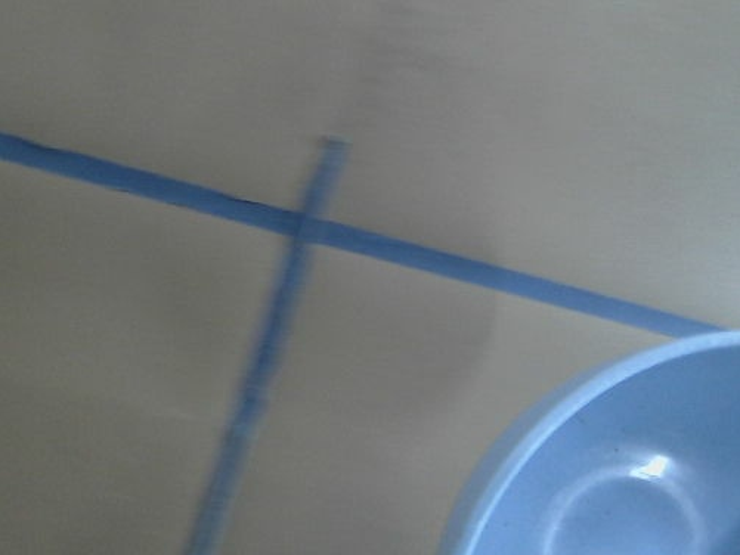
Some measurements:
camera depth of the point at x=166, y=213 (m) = 0.263
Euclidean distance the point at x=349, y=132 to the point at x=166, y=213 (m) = 0.080
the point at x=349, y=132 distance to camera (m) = 0.280
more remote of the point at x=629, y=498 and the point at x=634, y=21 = point at x=634, y=21
